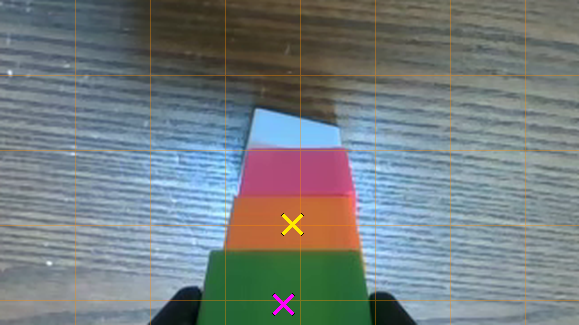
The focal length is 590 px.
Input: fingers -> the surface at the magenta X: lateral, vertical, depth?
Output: Left 1 mm / up 12 mm / back 9 mm
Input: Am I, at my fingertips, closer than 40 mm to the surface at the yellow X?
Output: Yes
